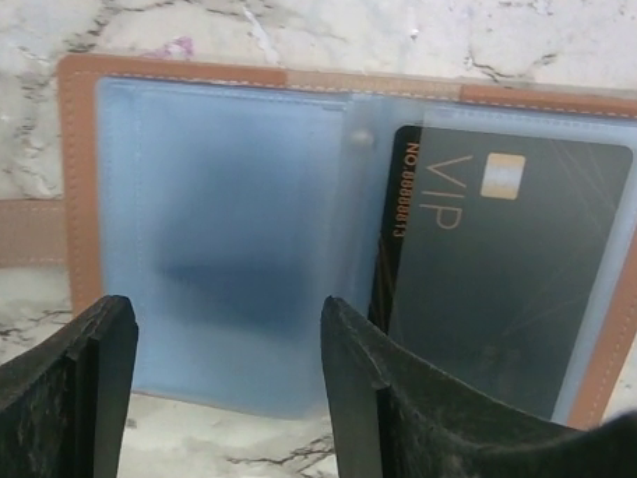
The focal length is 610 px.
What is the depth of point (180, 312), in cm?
18.3
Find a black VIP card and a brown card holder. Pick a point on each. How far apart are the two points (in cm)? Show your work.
Black VIP card: at (504, 274), depth ~ 16.5 cm
Brown card holder: at (85, 175), depth ~ 17.0 cm
Difference across the image ~ 11.9 cm
Depth difference = 17.0 - 16.5 = 0.5 cm
Total distance = sqrt(difference across the image**2 + depth difference**2) = sqrt(11.9**2 + 0.5**2) = 11.9 cm
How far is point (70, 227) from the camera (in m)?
0.177
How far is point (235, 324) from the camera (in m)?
0.182
